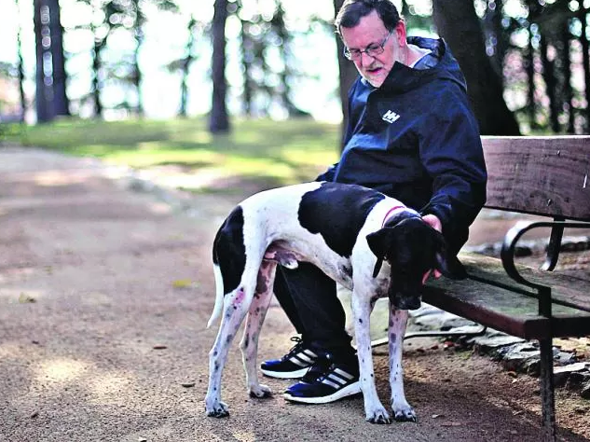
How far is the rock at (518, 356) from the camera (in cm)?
448.4
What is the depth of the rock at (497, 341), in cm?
476.6
